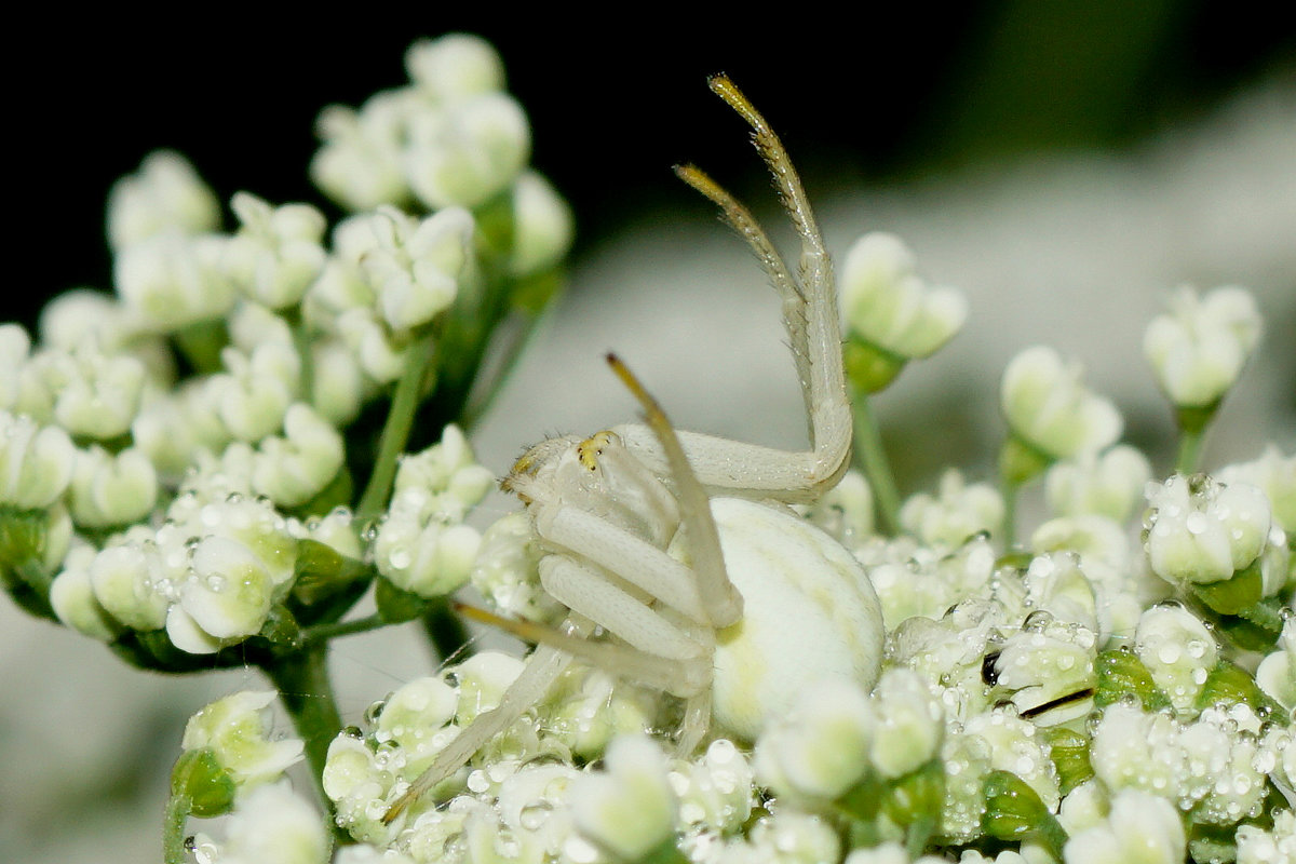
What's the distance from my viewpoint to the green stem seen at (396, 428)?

Approx. 42 mm

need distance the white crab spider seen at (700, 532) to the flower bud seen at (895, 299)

Approx. 12 mm

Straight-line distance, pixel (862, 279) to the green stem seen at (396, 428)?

Approx. 10 mm

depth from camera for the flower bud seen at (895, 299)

Approx. 44 mm

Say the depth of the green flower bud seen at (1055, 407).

Approx. 45 mm

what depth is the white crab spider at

Approx. 34 mm

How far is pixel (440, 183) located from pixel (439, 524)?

Approx. 9 mm

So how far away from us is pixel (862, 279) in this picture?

Approx. 44 mm

